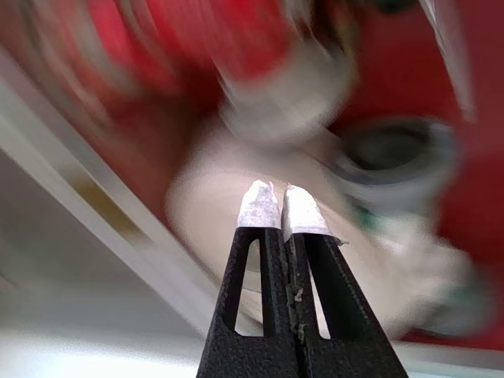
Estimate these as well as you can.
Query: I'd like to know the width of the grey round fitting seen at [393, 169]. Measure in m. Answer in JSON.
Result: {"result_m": 0.103}
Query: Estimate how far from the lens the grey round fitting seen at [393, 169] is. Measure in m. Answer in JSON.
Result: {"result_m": 0.382}
